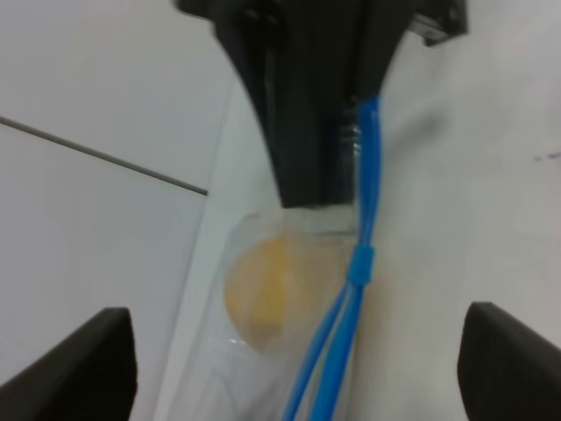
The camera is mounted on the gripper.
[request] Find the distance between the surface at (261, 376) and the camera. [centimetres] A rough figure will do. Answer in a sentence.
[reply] The depth of the surface at (261, 376) is 38 centimetres.
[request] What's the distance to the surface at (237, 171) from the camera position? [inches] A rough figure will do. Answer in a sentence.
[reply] The distance from the camera to the surface at (237, 171) is 21 inches.
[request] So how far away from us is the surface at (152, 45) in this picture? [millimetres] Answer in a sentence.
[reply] Looking through the camera, the surface at (152, 45) is about 566 millimetres away.
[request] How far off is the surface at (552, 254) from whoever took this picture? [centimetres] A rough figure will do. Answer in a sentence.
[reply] The depth of the surface at (552, 254) is 23 centimetres.
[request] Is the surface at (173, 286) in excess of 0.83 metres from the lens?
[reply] no
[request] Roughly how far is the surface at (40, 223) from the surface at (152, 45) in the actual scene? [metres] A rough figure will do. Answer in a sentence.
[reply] The distance of the surface at (40, 223) from the surface at (152, 45) is about 0.22 metres.
